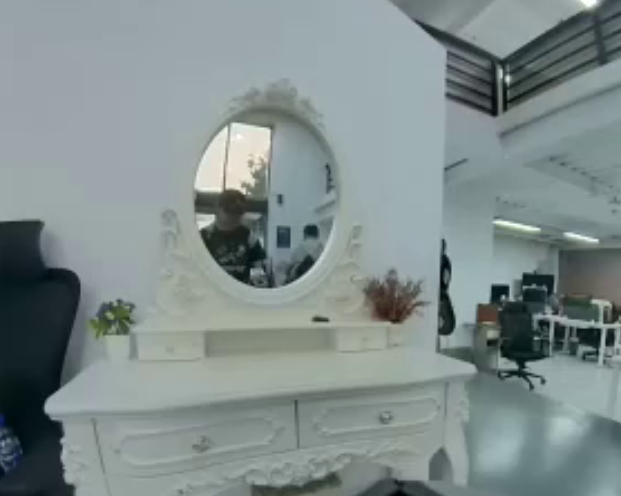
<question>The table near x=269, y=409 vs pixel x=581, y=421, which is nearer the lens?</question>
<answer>the table near x=269, y=409</answer>
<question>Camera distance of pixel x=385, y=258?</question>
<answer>~120 cm</answer>
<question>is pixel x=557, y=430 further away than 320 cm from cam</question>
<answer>no</answer>
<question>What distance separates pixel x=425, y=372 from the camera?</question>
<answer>~78 cm</answer>
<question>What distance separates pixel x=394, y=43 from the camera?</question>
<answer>~129 cm</answer>
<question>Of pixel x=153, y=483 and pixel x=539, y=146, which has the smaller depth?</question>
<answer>pixel x=153, y=483</answer>
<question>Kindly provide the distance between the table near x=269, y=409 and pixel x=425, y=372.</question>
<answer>~40 cm</answer>
